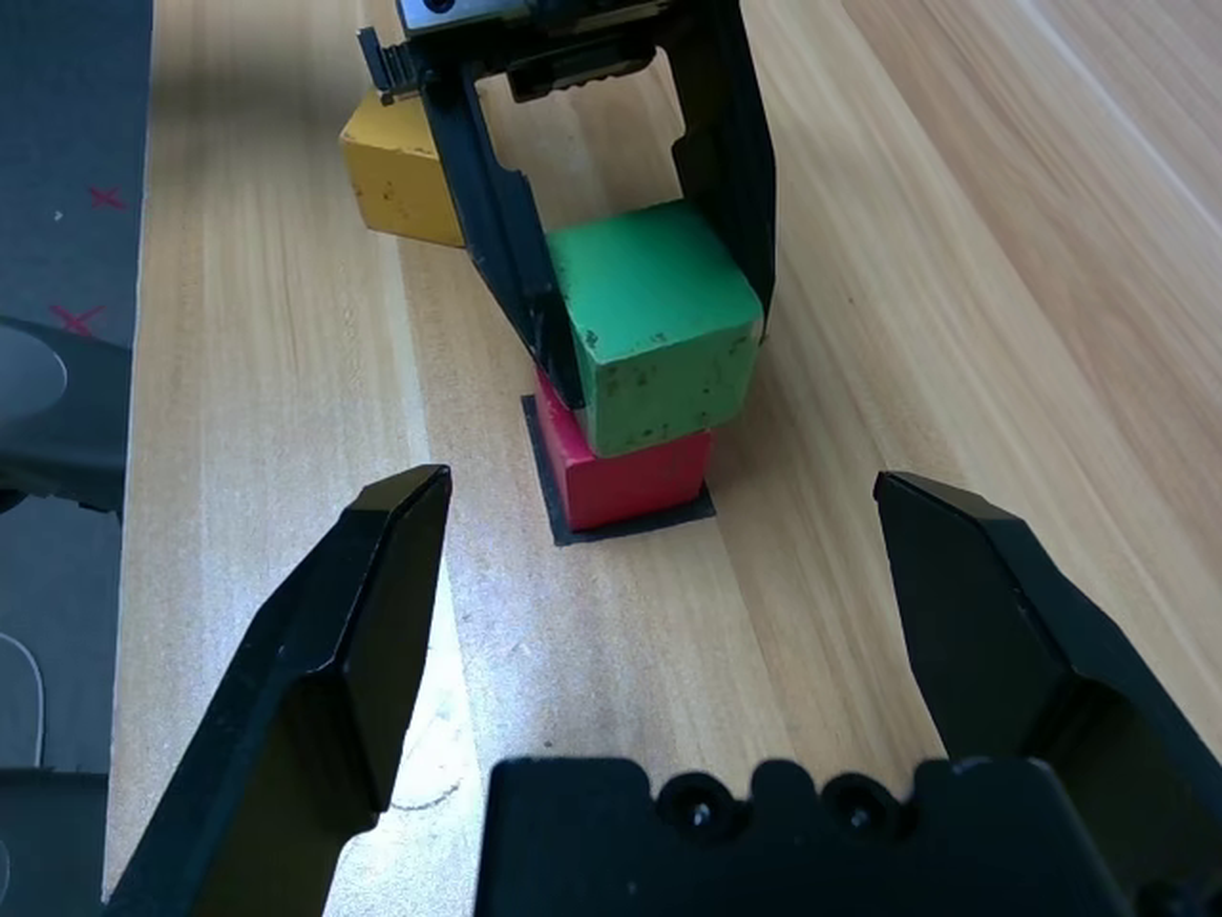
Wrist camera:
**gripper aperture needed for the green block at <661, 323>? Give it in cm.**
That'd be about 4.3 centimeters.

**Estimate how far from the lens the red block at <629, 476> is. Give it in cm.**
20.8 centimeters, roughly.

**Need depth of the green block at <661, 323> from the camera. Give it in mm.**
It's about 167 millimeters away.

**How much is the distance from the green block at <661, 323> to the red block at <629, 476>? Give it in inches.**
2.1 inches or so.

